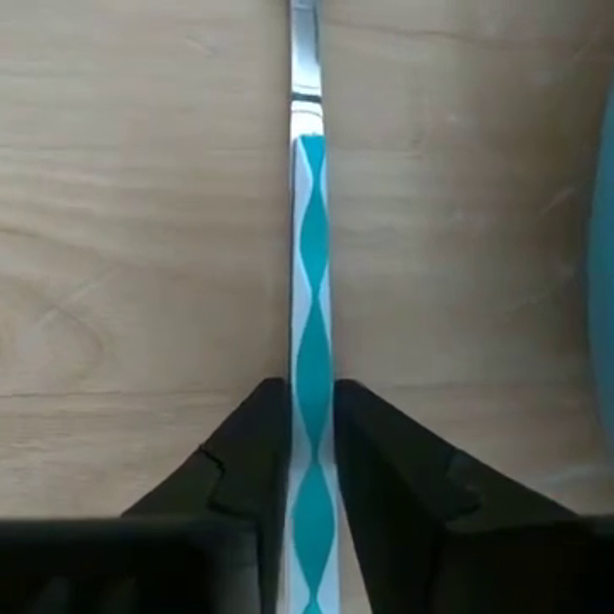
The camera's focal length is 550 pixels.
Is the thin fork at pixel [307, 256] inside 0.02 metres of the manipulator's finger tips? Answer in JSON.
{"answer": false}
